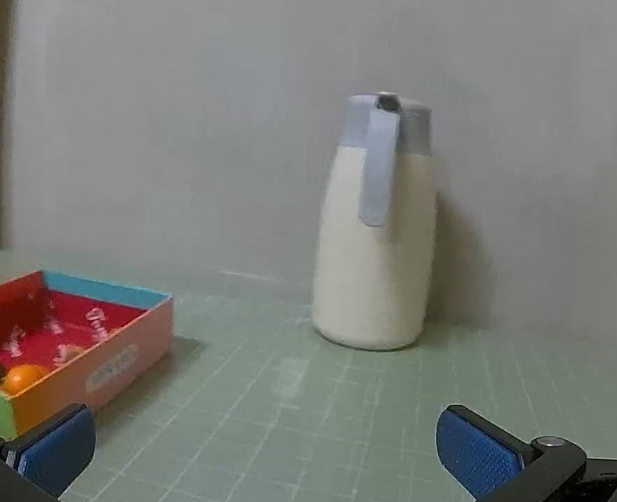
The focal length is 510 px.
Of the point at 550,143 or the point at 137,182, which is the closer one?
the point at 550,143

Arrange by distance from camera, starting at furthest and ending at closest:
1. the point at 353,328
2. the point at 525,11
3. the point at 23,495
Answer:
the point at 525,11 → the point at 353,328 → the point at 23,495

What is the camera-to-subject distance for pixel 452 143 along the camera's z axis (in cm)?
64.2

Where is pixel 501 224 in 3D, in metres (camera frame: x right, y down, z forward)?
(0.250, -0.036, 0.643)

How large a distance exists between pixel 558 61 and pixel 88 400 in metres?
0.65

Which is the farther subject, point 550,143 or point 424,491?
point 550,143

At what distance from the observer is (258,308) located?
2.156ft

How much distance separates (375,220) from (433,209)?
4.21 inches

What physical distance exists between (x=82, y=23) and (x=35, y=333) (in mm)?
531

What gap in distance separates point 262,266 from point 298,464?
1.359 feet

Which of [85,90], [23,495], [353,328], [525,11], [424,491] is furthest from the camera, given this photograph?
[85,90]

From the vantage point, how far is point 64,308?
1.693 ft

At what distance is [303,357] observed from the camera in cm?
51.9

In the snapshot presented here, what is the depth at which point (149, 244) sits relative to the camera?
0.76 meters

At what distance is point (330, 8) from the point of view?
64.8 cm

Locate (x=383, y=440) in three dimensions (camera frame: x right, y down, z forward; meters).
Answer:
(0.059, 0.143, 0.376)

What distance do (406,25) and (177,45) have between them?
12.85 inches

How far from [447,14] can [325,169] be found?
0.27 meters

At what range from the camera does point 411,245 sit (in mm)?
530

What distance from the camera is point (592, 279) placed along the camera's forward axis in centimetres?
62.3

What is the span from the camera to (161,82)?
2.357ft

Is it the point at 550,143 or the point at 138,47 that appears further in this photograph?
the point at 138,47

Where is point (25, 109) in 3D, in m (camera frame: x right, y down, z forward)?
(-0.482, -0.254, 0.783)
